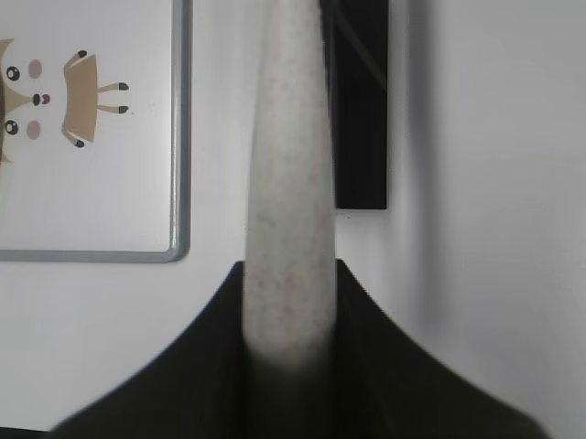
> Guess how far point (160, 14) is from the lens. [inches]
approx. 12.0 in
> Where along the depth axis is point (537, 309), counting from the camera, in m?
approx. 0.277 m
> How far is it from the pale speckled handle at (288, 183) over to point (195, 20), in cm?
approx. 26.3 cm
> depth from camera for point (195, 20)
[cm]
approx. 30.8 cm
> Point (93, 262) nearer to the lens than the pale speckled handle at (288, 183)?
no
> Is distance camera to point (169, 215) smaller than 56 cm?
yes
